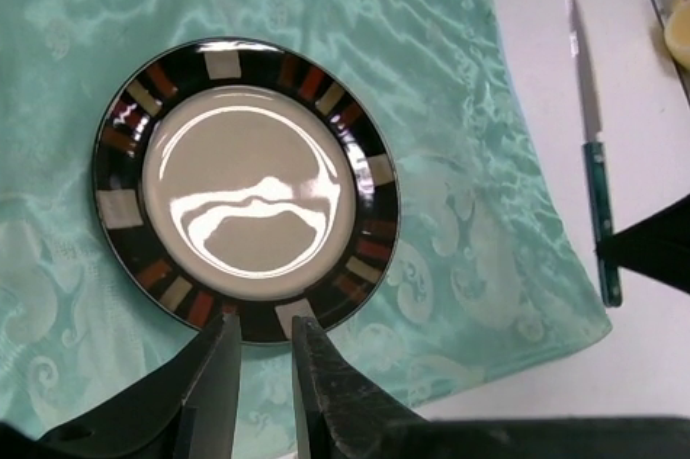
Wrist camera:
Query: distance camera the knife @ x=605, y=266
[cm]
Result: 37.6
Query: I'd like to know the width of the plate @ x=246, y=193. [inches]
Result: 8.7
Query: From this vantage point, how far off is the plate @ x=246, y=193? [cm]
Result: 40.4
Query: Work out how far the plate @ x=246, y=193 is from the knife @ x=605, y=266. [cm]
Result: 24.8
